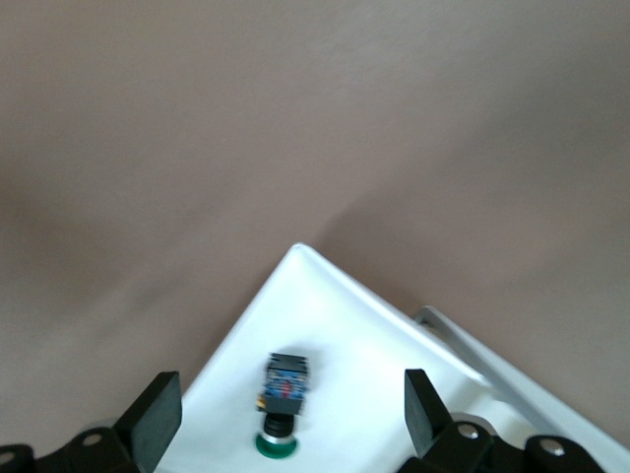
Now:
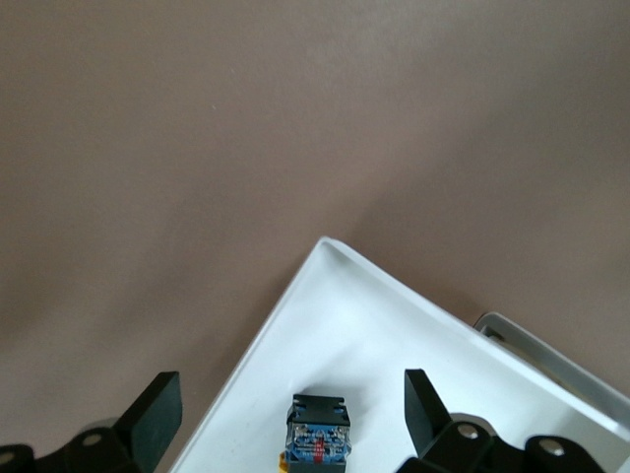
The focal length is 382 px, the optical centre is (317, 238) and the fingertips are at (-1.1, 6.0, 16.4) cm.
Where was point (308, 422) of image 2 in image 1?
[280, 368]
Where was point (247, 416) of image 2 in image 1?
[234, 367]
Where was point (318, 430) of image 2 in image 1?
[286, 374]
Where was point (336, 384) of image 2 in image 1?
[301, 348]
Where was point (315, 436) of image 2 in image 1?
[284, 378]
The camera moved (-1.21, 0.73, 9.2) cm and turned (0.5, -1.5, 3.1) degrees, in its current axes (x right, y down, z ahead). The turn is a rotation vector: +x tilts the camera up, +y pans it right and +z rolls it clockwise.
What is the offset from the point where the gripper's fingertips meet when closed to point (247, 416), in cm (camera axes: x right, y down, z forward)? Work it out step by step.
Same point in image 1: (234, 367)
Lens distortion: small
Corrected for the turn = (234, 367) rotated by (-0.5, 1.5, -3.1) degrees = (251, 374)
Parallax in y = 374 − 416 = -42 px
Pixels from centre = 374 − 238 = 136 px
Depth = (focal length × move down − pixels from centre × move ahead) ÷ parallax = (382 × 0.73 − 136 × 9.2) ÷ (-42) = (278.86 − 1251.2) ÷ (-42) = -972.34 ÷ (-42) = 23.2 cm
Right of the camera ≈ -4.3 cm
Down from the camera ≈ 10.9 cm
Offset = (right, down, depth) − fingertips = (-4.3, 10.9, 23.2) − (-1.1, 6.0, 16.4) = (-3.2, 4.9, 6.8) cm
Would the fingertips close on that exact spot? no
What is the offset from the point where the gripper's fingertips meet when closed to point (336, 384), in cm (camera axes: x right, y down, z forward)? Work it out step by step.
Same point in image 1: (301, 348)
Lens distortion: small
Corrected for the turn = (301, 348) rotated by (-0.5, 1.5, -3.1) degrees = (317, 352)
Parallax in y = 352 − 384 = -32 px
Pixels from centre = 352 − 238 = 114 px
Depth = (focal length × move down − pixels from centre × move ahead) ÷ parallax = (382 × 0.73 − 114 × 9.2) ÷ (-32) = (278.86 − 1048.8) ÷ (-32) = -769.94 ÷ (-32) = 24.1 cm
Right of the camera = (x − centre x) × depth ÷ focal length = (336 − 317) × 24.1 ÷ 382 = 1.2 cm
Down from the camera = (y − centre y) × depth ÷ focal length = (384 − 238) × 24.1 ÷ 382 = 9.2 cm
Offset = (right, down, depth) − fingertips = (1.2, 9.2, 24.1) − (-1.1, 6.0, 16.4) = (2.3, 3.2, 7.7) cm
Would the fingertips close on that exact spot? no
